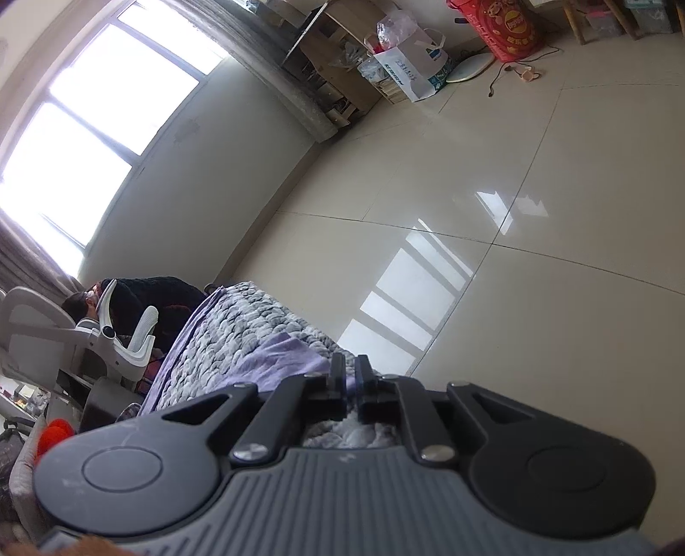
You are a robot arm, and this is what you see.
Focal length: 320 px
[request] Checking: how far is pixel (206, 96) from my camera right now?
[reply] ~1.88 m.
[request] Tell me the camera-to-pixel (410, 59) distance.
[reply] ~1.17 m.
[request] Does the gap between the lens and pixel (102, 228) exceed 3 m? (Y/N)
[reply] N.
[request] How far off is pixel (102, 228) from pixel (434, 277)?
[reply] ~2.24 m.
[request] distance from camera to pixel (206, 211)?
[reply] ~2.08 m.
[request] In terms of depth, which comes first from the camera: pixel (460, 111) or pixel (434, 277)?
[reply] Pixel (434, 277).
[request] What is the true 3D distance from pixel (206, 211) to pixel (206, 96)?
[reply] ~0.87 m.
